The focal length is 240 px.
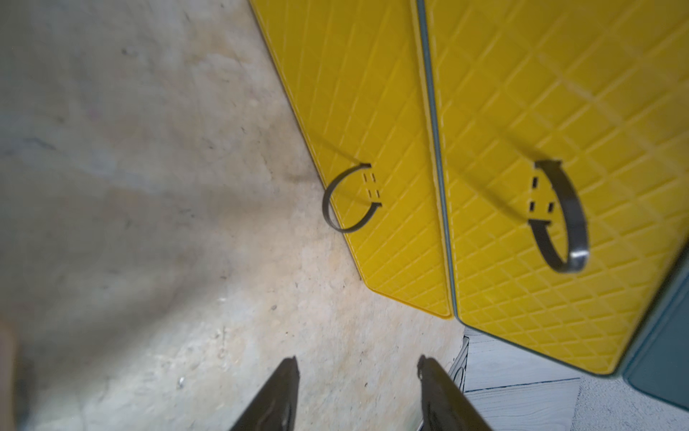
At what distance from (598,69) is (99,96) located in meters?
0.142

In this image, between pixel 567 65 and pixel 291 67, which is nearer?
pixel 567 65

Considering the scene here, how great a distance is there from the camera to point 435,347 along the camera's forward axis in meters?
0.410

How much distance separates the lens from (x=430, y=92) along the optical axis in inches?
3.35

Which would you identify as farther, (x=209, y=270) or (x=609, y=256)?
(x=209, y=270)

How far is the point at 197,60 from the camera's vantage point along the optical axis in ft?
0.311

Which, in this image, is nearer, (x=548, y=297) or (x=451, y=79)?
(x=451, y=79)

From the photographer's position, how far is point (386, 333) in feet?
0.847

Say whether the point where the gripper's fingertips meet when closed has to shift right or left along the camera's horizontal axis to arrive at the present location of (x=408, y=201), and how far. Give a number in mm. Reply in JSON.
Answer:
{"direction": "right", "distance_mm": 29}

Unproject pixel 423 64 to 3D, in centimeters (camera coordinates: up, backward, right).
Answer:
(5.1, -8.1, 2.4)

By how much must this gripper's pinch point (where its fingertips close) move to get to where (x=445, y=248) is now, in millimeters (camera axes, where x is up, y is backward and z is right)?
(40, -29, 48)

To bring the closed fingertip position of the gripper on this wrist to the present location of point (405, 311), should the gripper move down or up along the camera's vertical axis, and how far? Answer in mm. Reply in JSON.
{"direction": "down", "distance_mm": 47}

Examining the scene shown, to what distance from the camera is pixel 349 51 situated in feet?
0.305

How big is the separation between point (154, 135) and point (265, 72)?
57mm

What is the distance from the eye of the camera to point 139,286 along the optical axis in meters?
0.090

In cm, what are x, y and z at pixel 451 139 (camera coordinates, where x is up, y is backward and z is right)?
(3.0, -9.0, 3.8)

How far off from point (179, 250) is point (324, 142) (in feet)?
0.269

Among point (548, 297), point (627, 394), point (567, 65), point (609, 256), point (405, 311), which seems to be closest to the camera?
point (567, 65)

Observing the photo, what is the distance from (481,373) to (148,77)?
735 mm

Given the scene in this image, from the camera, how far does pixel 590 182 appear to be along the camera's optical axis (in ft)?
0.246

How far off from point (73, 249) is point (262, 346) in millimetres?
91

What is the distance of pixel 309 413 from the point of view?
17.9cm

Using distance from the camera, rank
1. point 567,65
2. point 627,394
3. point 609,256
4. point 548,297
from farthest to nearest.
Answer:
point 627,394, point 548,297, point 609,256, point 567,65

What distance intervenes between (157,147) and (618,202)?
0.156 m

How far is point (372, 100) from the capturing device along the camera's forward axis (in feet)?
0.327

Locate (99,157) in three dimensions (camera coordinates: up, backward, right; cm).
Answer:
(2.1, -7.8, -8.2)

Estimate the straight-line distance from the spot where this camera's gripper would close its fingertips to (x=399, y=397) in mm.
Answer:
279
